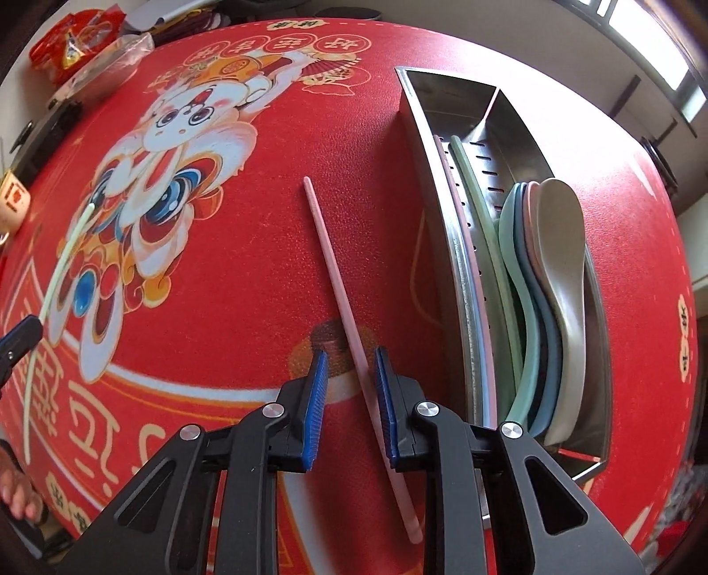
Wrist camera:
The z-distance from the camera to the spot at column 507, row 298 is 13.9 centimeters.
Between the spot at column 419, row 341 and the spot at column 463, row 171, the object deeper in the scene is the spot at column 463, row 171.
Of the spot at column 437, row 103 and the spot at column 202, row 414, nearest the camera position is the spot at column 202, row 414.
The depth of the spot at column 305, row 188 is 15.7 centimeters.
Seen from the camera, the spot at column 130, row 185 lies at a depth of 16.9 centimeters.
